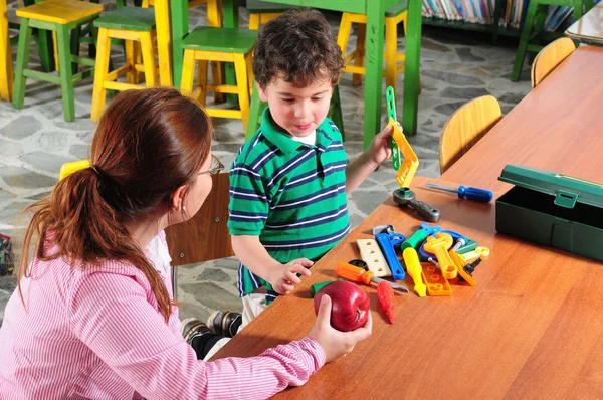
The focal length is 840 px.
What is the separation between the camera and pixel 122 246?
134 centimetres

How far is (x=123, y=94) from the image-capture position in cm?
142

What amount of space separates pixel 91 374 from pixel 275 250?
0.73 meters

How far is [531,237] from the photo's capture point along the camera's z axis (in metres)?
1.75

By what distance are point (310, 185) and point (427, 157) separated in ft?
7.40

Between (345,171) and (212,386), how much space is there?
3.07 ft

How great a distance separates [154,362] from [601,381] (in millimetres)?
718

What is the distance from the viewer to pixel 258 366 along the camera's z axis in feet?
4.40

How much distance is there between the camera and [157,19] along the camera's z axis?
4199mm

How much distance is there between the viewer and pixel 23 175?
13.0 feet

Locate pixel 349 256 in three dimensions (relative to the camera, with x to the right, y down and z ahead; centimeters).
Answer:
(10, 12, 173)

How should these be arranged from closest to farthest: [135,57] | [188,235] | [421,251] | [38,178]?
[421,251] → [188,235] → [38,178] → [135,57]

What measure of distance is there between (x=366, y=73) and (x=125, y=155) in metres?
2.69

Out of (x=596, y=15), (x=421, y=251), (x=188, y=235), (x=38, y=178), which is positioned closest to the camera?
(x=421, y=251)

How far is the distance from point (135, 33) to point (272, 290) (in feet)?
8.73

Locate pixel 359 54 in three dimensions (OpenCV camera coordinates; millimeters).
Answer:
(328, -823, 4762)

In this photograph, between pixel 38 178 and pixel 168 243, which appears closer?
pixel 168 243

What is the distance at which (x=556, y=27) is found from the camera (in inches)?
217

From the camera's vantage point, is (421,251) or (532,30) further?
(532,30)

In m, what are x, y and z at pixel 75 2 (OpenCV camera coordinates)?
(-1.25, -1.10, 4.66)

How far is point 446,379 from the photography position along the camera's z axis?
1362mm

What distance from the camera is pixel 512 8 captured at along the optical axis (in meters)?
5.64

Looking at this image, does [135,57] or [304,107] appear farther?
[135,57]
